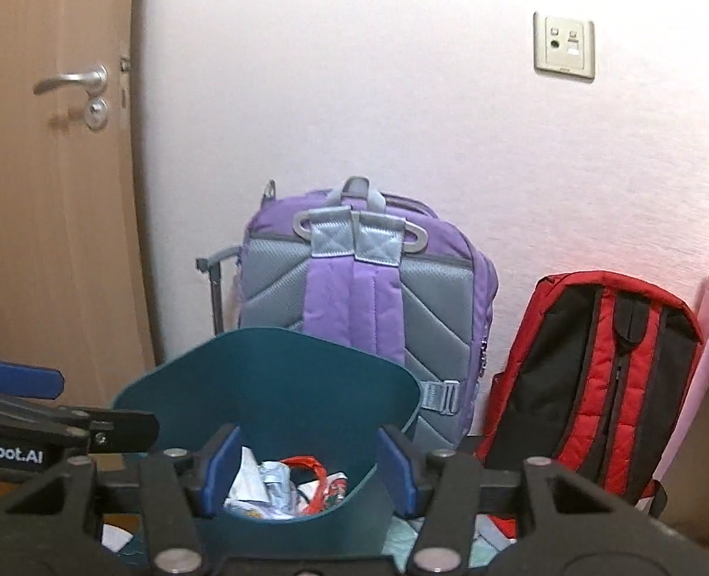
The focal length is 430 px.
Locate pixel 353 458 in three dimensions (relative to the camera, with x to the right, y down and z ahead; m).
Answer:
(0.002, 0.187, 0.459)

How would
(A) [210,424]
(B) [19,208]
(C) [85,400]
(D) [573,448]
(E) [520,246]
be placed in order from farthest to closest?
1. (C) [85,400]
2. (B) [19,208]
3. (E) [520,246]
4. (D) [573,448]
5. (A) [210,424]

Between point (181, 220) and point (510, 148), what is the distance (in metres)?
0.590

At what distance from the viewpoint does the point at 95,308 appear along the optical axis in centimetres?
77.7

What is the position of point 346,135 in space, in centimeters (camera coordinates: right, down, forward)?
(-0.8, -22.7, 62.6)

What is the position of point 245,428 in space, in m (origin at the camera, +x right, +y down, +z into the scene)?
(-0.126, 0.164, 0.483)

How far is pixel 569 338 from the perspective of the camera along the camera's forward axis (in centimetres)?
51.7

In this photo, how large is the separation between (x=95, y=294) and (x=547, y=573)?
2.950 ft

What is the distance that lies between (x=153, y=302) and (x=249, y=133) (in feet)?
1.431

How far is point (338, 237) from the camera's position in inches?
18.70

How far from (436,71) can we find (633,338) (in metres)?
0.433

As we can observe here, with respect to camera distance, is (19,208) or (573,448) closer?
(573,448)

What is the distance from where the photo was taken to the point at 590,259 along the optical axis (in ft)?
1.787

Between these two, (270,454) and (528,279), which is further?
(528,279)

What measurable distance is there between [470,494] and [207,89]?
767 millimetres

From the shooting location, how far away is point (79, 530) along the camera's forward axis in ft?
0.170

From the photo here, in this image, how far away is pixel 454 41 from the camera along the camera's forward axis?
0.524m

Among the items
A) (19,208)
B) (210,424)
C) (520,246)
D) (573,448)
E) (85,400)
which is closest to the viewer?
(210,424)

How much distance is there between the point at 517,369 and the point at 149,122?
2.509 feet

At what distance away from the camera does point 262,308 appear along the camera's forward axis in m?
0.540

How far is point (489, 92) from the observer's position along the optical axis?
532mm

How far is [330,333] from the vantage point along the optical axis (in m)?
0.491
